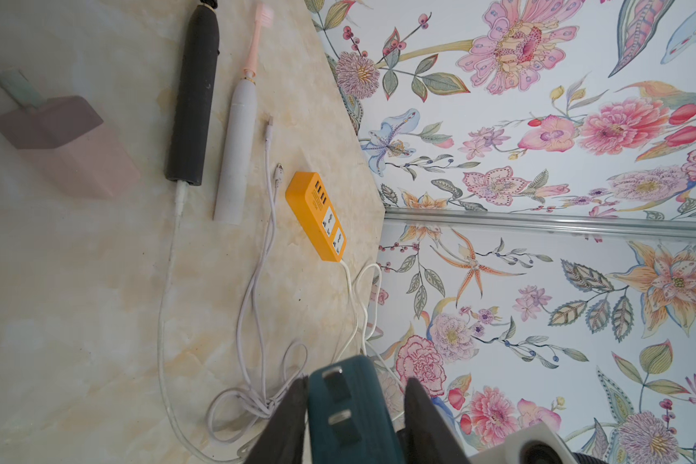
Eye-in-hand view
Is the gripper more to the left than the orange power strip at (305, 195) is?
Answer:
No.
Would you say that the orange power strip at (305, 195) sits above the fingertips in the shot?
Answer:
Yes.
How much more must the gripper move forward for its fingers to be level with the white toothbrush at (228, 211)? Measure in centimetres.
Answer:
17.8cm.
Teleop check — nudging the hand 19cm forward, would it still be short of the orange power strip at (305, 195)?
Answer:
Yes.
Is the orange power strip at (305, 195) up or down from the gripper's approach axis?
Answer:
Down.
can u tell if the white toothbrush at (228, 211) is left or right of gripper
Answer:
Left.
